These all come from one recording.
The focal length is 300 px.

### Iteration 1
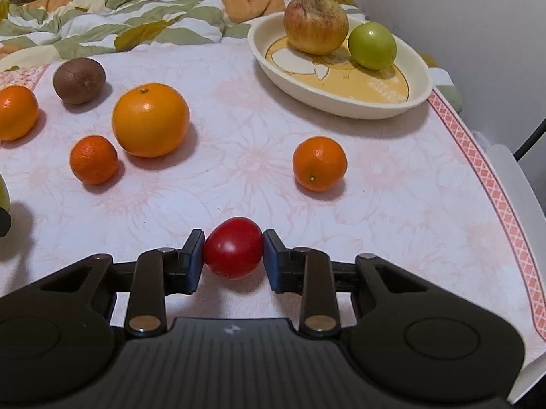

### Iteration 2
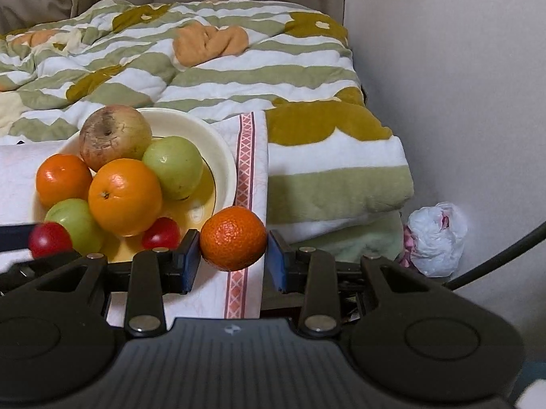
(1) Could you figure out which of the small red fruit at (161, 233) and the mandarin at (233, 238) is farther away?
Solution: The small red fruit.

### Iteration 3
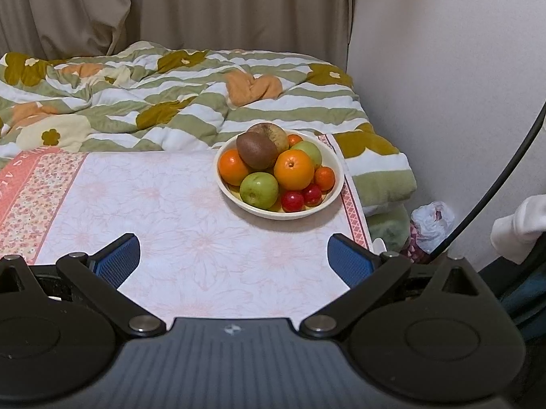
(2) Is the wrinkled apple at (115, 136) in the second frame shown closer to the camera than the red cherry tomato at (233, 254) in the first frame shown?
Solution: No.
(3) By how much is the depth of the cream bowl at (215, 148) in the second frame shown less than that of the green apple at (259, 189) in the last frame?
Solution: 11.7 centimeters.
